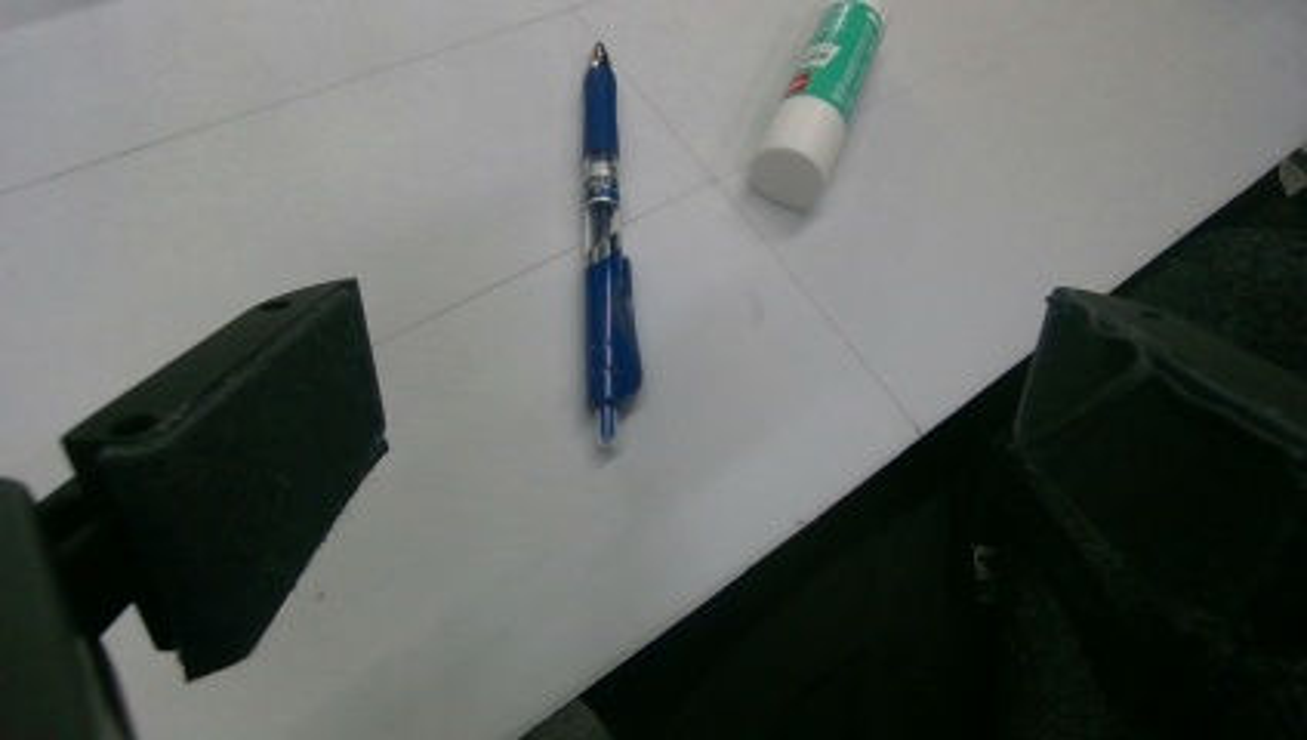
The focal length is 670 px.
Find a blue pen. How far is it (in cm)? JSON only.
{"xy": [614, 374], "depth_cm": 18.6}
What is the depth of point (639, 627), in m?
0.167
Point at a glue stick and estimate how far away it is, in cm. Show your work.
Pixel: (790, 164)
Opposite edges: (789, 82), (850, 111)
Size in the image = √((850 - 789)² + (111 - 82)²) = 68 px
True size ≈ 2.3 cm
Distance = focal length · true size / size in the image = 670 · 2.3 / 68 = 22.7 cm
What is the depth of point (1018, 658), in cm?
22.1
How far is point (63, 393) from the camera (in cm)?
16.7
